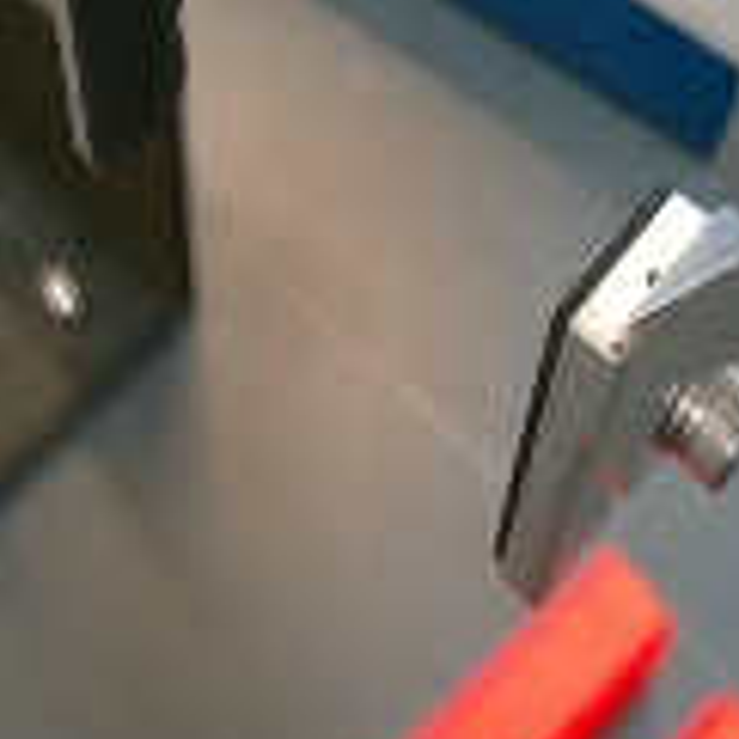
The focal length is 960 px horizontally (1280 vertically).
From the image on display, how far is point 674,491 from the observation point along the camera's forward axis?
0.856ft

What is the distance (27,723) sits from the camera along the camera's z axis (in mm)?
209

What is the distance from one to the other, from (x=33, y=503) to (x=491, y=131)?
7.11 inches

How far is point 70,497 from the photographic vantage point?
243mm

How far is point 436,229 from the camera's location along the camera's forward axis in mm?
307

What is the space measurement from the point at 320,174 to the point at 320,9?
0.07 meters

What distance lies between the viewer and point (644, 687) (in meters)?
0.23

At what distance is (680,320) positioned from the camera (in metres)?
0.11

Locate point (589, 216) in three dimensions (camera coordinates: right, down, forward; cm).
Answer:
(6.9, -3.6, 31.5)

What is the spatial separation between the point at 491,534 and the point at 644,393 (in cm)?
13.7

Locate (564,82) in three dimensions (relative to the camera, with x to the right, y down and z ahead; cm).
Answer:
(6.8, -7.5, 35.2)

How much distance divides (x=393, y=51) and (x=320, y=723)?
0.20m

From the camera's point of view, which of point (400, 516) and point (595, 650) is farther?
point (400, 516)

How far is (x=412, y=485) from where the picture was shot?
255mm

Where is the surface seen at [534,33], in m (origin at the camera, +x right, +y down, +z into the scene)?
(0.058, -0.089, 0.356)

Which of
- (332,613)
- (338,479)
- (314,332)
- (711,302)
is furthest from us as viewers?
(314,332)

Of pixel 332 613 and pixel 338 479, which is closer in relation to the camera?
pixel 332 613

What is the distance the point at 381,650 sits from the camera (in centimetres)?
22.8

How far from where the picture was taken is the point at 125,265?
0.910 feet

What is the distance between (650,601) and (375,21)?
206 mm

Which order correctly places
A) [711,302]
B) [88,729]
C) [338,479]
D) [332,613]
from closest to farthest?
[711,302], [88,729], [332,613], [338,479]

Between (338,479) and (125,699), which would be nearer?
(125,699)

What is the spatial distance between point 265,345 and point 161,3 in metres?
0.12
